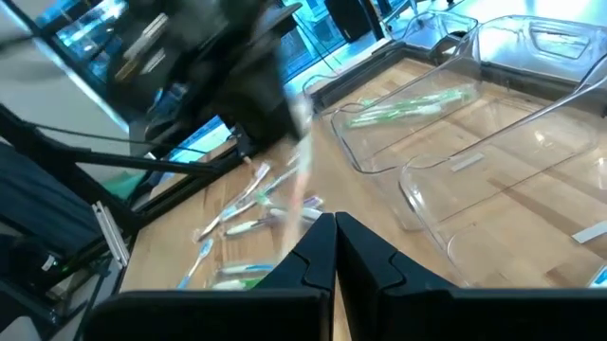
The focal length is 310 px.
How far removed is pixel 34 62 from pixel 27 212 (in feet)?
4.95

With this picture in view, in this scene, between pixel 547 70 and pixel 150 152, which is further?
pixel 150 152

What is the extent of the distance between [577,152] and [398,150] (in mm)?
203

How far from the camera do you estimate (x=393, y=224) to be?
361 mm

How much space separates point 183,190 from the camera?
2.304 ft

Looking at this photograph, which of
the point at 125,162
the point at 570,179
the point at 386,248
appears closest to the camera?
the point at 386,248

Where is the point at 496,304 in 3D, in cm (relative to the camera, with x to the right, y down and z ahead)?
(2.1, 1.5, 3.5)

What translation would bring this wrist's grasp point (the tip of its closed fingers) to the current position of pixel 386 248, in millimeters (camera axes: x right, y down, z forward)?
(8, 1, -34)

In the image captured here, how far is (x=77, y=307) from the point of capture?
229.3cm

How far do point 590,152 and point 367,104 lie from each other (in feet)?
1.18

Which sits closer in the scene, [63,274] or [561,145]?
[561,145]

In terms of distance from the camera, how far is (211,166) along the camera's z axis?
0.69m

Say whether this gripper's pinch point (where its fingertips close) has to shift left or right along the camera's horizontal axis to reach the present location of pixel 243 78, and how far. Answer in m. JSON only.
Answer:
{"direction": "left", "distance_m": 0.062}

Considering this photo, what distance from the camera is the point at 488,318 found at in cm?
3.5

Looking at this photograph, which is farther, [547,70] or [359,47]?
[359,47]

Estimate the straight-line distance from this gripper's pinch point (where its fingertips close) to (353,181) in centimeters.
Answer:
35.0

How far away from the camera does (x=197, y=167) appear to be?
0.69 metres

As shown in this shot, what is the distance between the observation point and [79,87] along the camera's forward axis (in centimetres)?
309.5

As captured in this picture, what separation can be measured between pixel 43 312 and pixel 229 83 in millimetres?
2881

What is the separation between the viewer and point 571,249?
0.25 m

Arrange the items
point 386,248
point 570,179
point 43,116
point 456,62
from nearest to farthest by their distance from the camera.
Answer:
point 386,248 < point 570,179 < point 456,62 < point 43,116

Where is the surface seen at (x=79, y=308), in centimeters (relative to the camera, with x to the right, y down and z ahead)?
(-173.2, 103.5, 227.5)

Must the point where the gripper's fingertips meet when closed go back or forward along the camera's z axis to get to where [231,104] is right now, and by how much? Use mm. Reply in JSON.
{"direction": "forward", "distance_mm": 142}

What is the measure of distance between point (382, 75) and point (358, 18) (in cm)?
296.4

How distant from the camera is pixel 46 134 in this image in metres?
0.59

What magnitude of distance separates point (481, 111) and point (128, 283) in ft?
2.15

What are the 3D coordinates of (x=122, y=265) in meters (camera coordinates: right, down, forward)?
(-0.377, 0.192, 0.612)
